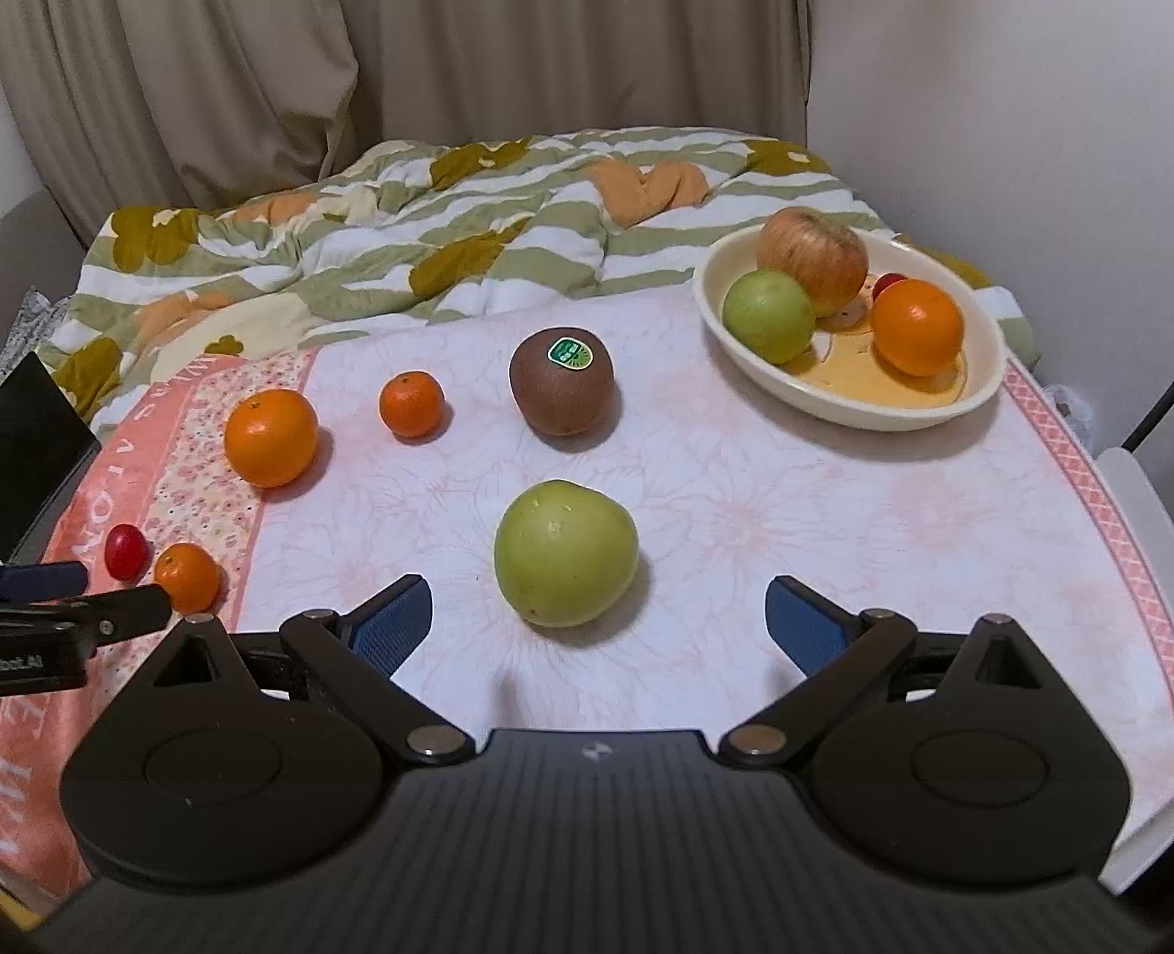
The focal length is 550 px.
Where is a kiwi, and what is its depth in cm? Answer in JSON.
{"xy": [560, 372], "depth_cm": 25.8}
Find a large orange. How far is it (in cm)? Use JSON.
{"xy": [271, 432], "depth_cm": 24.9}
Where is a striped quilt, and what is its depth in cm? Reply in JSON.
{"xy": [422, 233], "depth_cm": 86.0}
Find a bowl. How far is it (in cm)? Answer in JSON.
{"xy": [727, 260], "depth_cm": 33.6}
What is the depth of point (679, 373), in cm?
30.4
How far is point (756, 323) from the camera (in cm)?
27.0
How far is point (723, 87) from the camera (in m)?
1.211
